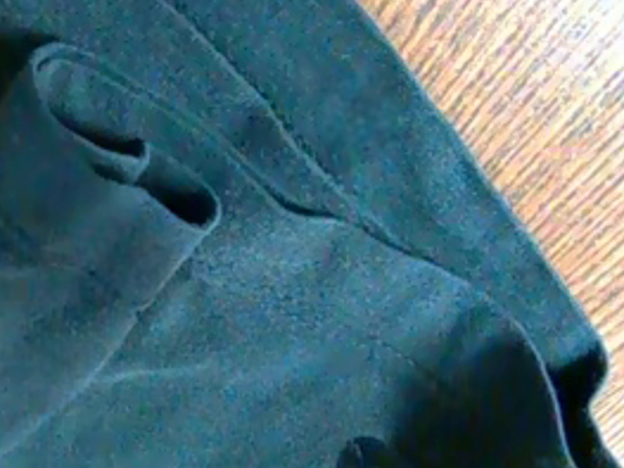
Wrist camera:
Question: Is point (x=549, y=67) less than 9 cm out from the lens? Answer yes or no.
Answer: No

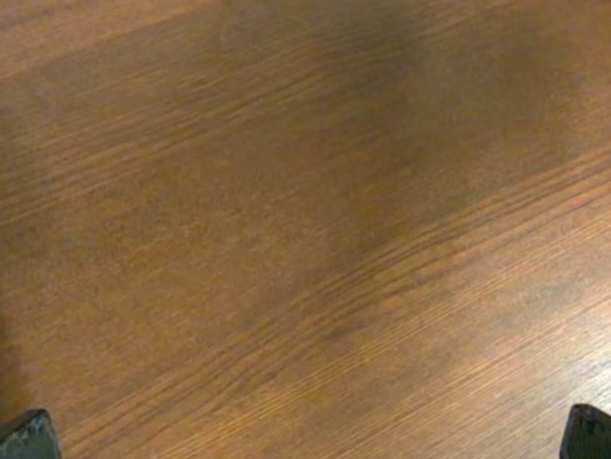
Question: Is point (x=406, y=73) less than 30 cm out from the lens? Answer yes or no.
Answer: No

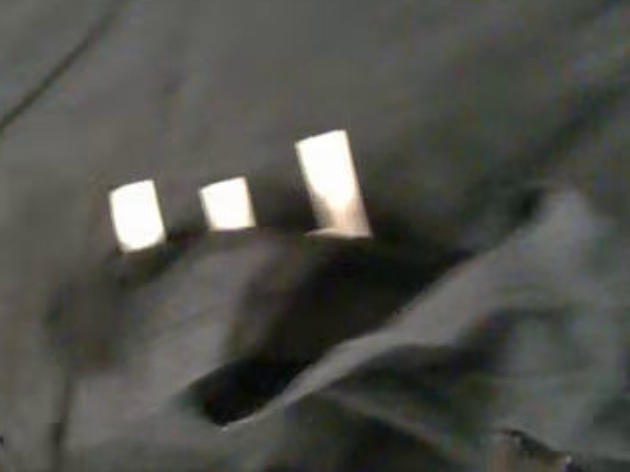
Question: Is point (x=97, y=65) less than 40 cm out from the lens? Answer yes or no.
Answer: Yes

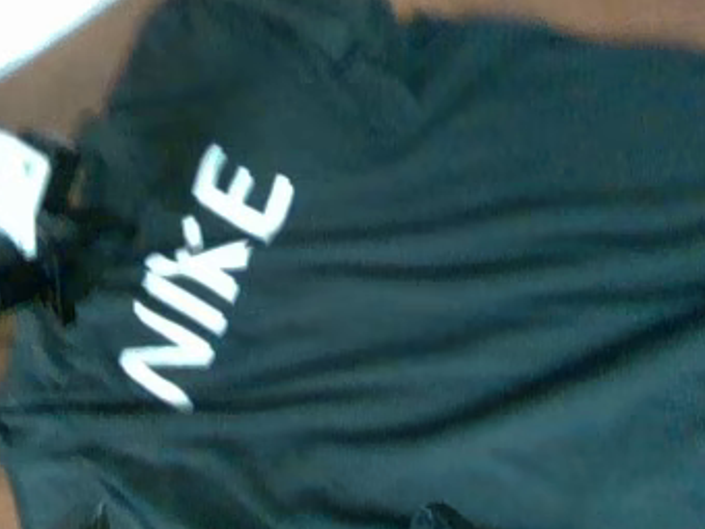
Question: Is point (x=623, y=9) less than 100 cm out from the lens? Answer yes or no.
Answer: Yes

